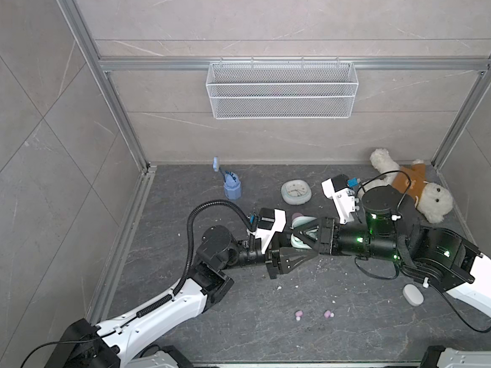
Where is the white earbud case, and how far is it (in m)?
(411, 295), 0.864 m
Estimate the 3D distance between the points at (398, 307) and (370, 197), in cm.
55.7
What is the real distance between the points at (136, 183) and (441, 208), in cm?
114.2
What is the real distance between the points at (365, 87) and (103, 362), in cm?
98.5
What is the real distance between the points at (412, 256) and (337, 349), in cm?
48.2
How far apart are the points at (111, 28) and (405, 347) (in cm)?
118.9
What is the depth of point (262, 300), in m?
0.88
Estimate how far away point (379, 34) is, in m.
0.88
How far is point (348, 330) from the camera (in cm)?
83.3
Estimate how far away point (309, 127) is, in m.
1.15
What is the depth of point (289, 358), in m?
0.79
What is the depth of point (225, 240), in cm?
56.1
